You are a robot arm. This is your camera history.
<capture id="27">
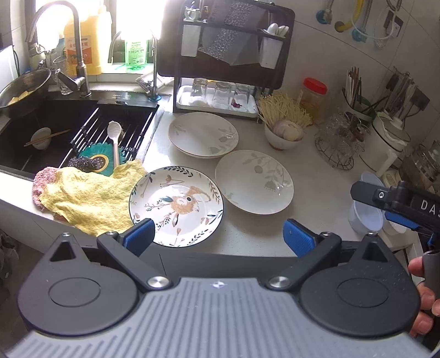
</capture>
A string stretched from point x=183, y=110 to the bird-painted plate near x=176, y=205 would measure 34.3 cm.
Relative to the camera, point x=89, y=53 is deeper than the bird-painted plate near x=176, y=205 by 16.4 cm.
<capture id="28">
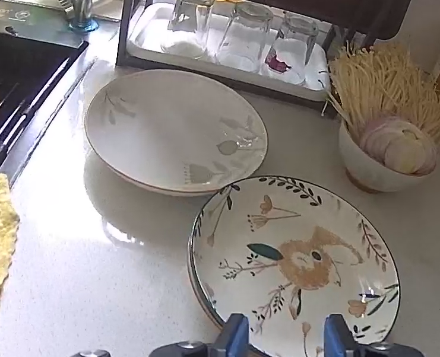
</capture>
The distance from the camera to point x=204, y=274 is 34.4 cm.
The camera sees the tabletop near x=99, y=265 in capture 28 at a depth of 35.3 cm.
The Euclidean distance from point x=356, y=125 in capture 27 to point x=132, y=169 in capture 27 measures 69.9 cm.
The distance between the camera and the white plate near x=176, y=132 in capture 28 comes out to 48.2 cm.
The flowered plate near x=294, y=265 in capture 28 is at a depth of 37.8 cm.
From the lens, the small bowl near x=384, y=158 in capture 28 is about 43.4 cm away.
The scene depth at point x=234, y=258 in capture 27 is 37.7 cm.
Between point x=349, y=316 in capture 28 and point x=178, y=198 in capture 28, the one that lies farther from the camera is point x=178, y=198 in capture 28.
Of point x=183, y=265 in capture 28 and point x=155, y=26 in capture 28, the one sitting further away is point x=155, y=26 in capture 28.
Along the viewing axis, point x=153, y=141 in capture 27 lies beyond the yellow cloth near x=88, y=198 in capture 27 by 15.9 cm.
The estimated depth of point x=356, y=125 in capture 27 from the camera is 57.7 cm.
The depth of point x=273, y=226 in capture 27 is 42.4 cm.
